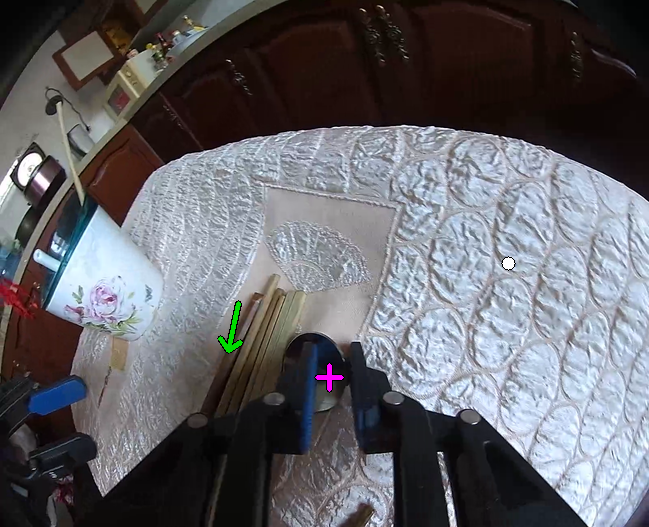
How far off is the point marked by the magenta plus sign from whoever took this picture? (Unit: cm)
12 cm.

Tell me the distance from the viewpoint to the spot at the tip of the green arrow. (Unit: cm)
15 cm.

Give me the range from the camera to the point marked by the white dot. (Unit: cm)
9 cm.

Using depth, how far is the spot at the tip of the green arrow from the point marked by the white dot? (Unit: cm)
17 cm.

